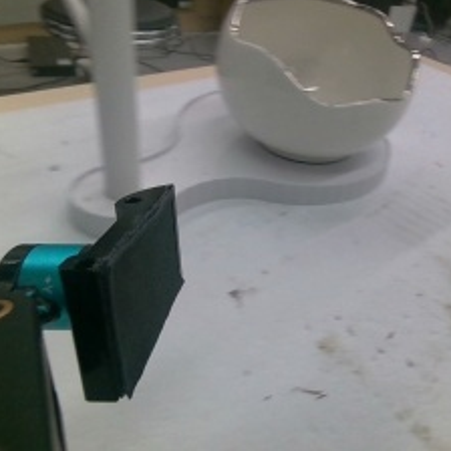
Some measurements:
How wide is the bowl at (317, 67), so I know how far to open the claw? I need it in centimeters.
12.7 cm
